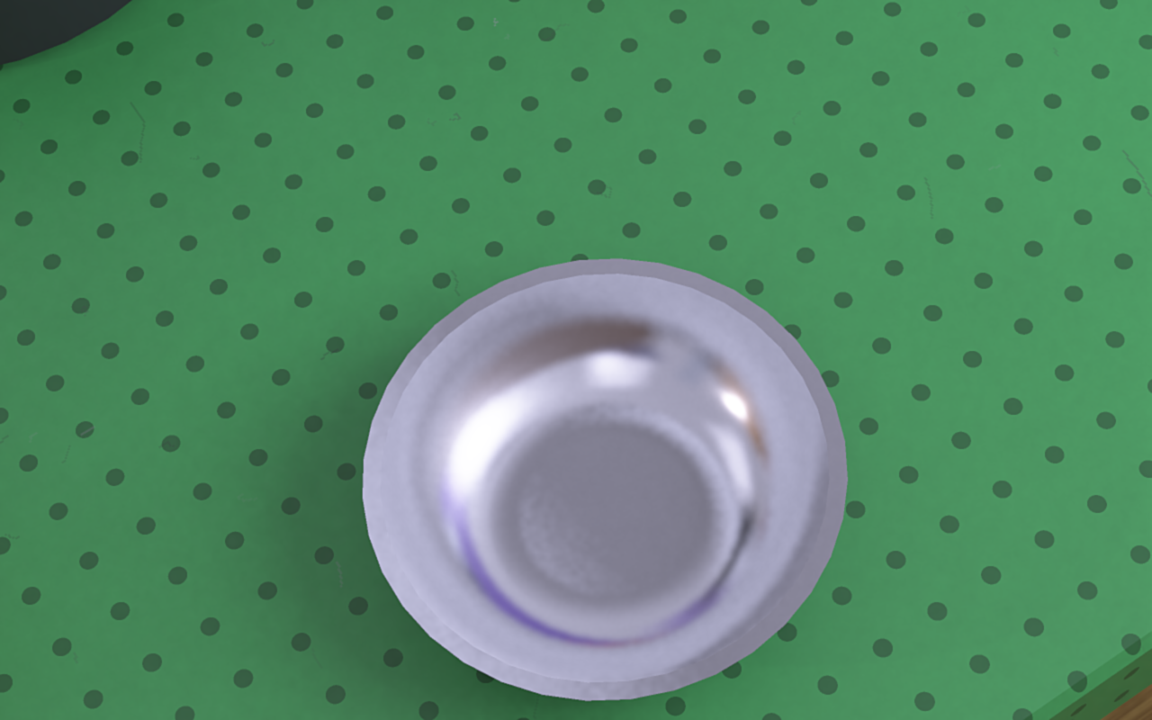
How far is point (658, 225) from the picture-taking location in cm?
43.9

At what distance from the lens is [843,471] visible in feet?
1.280

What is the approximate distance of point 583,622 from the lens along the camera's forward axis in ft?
1.312

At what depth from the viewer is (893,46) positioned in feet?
1.491

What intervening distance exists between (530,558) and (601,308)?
4.5cm

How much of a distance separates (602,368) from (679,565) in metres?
0.039

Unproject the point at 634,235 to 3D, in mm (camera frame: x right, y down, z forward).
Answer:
(11, -23, 439)

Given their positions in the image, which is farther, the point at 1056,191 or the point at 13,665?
the point at 1056,191

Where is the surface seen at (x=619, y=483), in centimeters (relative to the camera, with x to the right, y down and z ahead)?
(0.8, 2.1, 41.1)

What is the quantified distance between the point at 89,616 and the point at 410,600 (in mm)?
63

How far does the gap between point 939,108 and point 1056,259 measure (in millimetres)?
38

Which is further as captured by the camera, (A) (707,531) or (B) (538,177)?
(B) (538,177)

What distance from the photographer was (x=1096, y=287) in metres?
0.428

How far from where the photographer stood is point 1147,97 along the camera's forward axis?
44.6 centimetres

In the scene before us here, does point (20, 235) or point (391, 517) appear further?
point (20, 235)

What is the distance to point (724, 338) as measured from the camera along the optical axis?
41.0 centimetres

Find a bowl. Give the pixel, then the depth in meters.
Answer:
[605, 479], 0.412 meters

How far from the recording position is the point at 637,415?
0.417 meters
